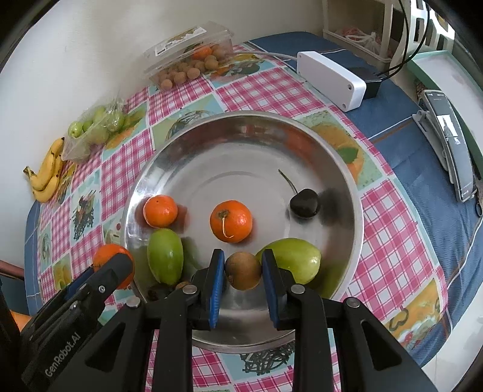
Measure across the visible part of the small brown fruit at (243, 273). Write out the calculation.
Physical size ≈ 2.5 cm
Opposite edges: (243, 251), (243, 290)
Size in the image = 290 − 251 = 39 px
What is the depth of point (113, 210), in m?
0.222
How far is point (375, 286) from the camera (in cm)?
12.5
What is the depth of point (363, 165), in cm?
16.5
